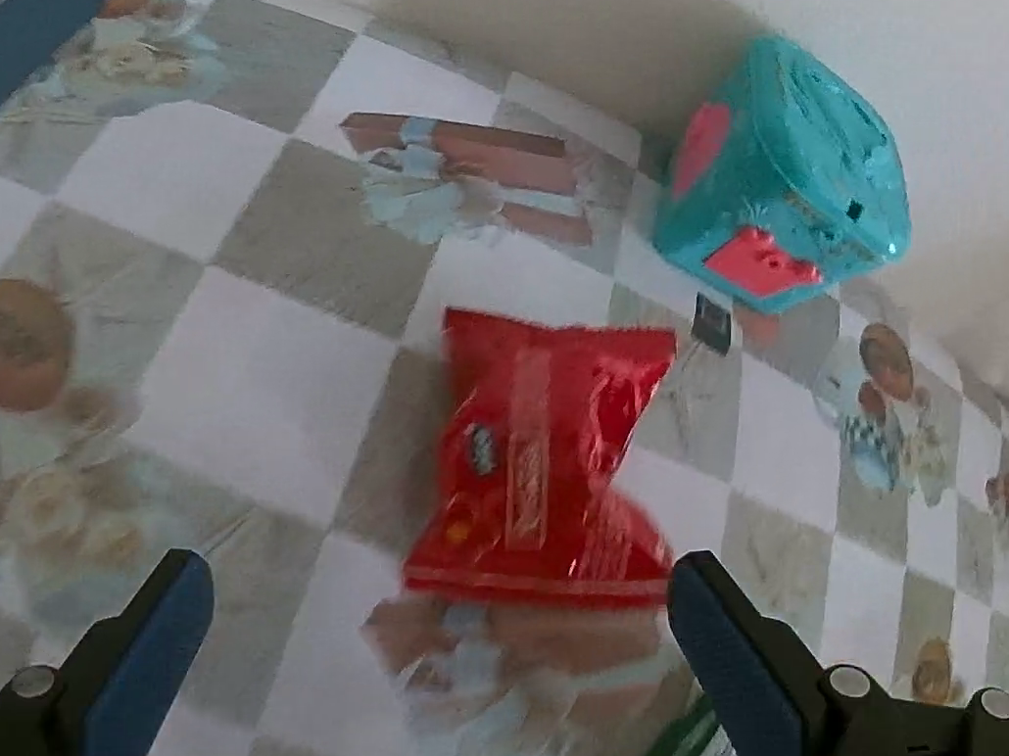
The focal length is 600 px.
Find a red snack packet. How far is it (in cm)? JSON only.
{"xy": [528, 525], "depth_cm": 14.5}
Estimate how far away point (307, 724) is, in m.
0.142
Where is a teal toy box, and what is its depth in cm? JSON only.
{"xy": [784, 198], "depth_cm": 16.7}
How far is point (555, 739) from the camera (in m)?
0.158
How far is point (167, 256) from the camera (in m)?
0.173
